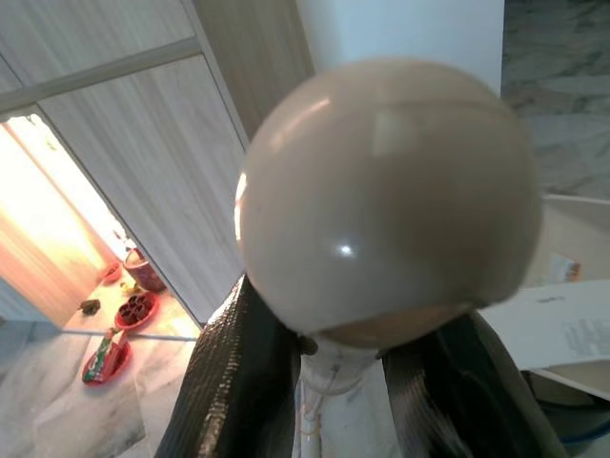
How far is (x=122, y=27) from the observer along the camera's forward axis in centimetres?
56.6

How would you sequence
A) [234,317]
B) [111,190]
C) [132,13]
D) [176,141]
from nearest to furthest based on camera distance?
[234,317]
[132,13]
[176,141]
[111,190]

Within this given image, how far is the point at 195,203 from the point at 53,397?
2.784ft

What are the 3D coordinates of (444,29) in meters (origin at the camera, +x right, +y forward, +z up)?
(0.308, 0.867, 0.458)

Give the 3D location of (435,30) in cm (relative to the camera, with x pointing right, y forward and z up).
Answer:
(28.7, 87.1, 45.8)

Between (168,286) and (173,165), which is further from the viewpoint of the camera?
(168,286)

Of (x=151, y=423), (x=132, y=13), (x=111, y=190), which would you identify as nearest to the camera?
(x=132, y=13)

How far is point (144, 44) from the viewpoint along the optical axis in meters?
0.580

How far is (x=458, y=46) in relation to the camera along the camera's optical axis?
88.2cm

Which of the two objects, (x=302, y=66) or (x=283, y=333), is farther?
(x=302, y=66)

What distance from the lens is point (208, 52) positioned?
0.564 meters

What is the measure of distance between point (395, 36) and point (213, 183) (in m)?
0.555

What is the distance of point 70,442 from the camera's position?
100.2 centimetres

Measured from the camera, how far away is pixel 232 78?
61.2cm

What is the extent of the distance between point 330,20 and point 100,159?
608 millimetres

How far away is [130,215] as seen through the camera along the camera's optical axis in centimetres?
85.8

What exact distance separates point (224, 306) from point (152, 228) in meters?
0.874

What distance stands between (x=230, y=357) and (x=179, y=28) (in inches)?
23.92

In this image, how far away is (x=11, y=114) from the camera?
752mm

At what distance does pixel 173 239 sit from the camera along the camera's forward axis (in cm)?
87.5

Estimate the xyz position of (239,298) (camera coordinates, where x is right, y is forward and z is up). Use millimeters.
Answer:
(-13, 68, -12)

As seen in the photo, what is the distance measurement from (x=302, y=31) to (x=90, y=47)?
1.649ft

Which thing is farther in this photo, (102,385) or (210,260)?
(102,385)
